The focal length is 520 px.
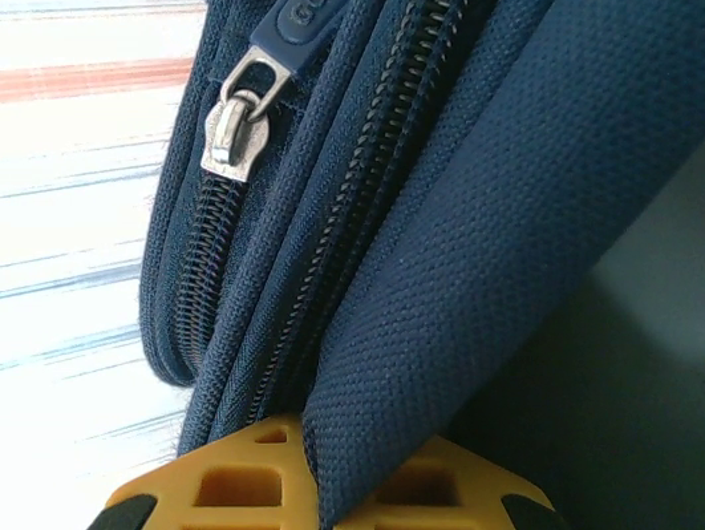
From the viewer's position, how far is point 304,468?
0.224 feet

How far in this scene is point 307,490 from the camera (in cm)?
6.4

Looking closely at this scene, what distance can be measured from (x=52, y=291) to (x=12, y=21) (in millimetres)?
303

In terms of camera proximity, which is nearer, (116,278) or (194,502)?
(194,502)

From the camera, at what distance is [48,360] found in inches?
22.43

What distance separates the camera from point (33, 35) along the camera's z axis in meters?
0.56

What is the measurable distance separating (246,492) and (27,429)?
0.62 metres

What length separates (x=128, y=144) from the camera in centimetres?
59.6

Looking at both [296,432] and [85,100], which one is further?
[85,100]

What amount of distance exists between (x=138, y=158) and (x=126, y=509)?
0.61 m

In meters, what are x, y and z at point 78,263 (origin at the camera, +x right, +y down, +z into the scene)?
(-0.313, -0.002, 0.579)

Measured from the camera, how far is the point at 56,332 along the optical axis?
0.57 metres

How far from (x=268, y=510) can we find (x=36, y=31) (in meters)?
0.67

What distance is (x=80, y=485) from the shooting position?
58.6 cm

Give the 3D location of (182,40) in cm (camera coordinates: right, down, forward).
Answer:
(-20.9, -27.5, 61.7)

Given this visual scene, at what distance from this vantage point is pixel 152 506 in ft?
0.20

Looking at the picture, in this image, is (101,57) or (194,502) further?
(101,57)
